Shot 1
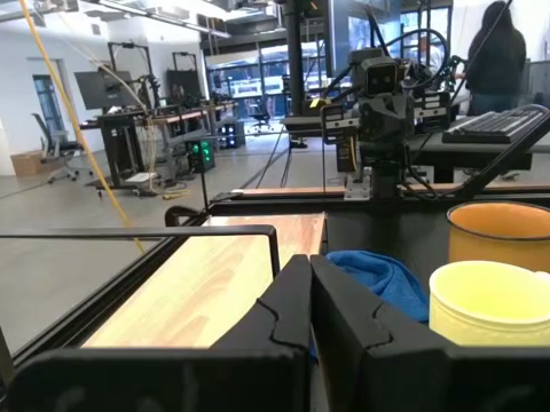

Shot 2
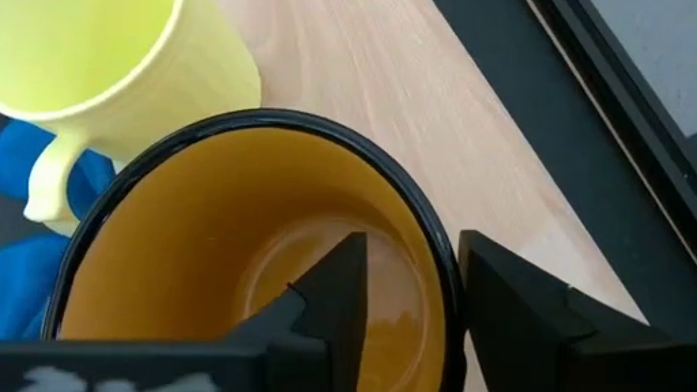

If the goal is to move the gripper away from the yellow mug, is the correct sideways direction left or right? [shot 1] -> left
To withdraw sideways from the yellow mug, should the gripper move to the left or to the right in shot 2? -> right
